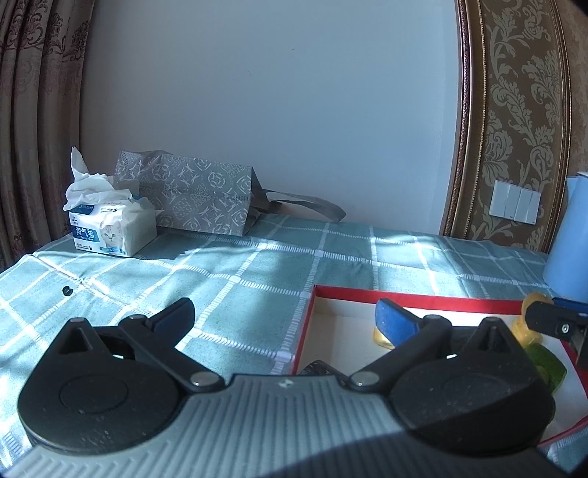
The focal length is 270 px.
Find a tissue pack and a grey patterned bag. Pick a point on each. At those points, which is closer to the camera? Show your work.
Tissue pack: at (110, 228), depth ≈ 34.5 cm
Grey patterned bag: at (199, 199), depth ≈ 45.8 cm
Comparison: 34.5 < 45.8
Closer: tissue pack
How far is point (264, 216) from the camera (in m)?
0.562
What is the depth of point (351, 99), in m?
0.608
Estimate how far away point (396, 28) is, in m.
0.508
